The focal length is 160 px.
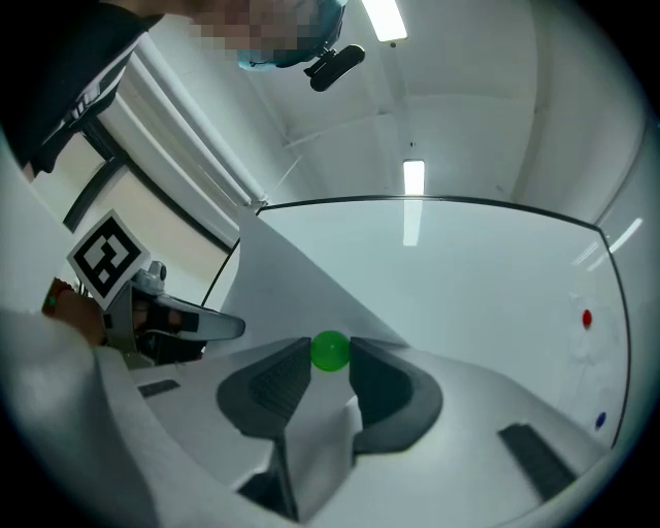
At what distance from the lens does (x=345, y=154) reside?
5.451ft

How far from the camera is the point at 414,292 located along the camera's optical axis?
23.3 cm

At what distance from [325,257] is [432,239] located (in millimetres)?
226

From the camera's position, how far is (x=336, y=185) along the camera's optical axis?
6.865ft

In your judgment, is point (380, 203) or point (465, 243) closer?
point (465, 243)

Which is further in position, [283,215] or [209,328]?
[283,215]

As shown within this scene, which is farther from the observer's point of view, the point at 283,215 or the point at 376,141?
the point at 376,141

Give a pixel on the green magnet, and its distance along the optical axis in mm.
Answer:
(330, 351), 100 mm

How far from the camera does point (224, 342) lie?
13.5 cm

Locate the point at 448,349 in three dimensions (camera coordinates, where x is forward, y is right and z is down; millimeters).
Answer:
(168, 166, 126)

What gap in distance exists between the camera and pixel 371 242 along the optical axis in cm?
32.0

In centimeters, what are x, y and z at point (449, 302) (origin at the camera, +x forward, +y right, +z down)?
(20.2, 18.5, 6.7)

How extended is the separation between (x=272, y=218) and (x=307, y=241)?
0.23m

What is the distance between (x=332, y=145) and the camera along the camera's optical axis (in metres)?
1.60

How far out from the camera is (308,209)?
1.577 feet

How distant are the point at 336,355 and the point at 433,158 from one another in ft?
7.31

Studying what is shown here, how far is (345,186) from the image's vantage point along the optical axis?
206.1cm

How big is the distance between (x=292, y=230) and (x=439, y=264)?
0.38 m
